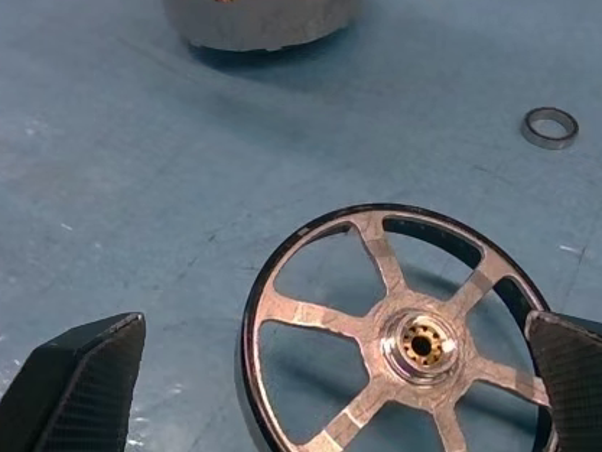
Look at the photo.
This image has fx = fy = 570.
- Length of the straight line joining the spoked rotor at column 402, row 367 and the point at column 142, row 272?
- ~0.101m
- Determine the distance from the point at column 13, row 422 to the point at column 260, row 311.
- ~0.087m
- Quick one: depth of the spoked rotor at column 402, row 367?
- ~0.143m
